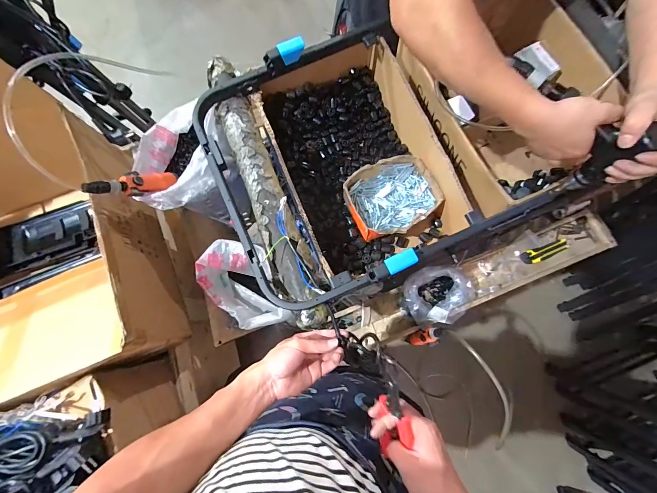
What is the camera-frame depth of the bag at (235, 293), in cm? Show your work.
Opposite edges: (216, 240), (277, 323)
Real span across the view ≈ 24.7 cm
Span in pixels = √((277 − 216)² + (323 − 240)²) = 103 px
Focal length ≈ 320 px
Distance = focal length × real span ÷ span in pixels = 320 × 24.7 ÷ 103 = 76.7 cm
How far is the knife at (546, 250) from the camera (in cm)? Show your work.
Opposite edges: (521, 260), (567, 244)
Real span across the view ≈ 13.9 cm
Span in pixels = √((567 − 521)² + (260 − 244)²) = 49 px
Distance = focal length × real span ÷ span in pixels = 320 × 13.9 ÷ 49 = 90.8 cm
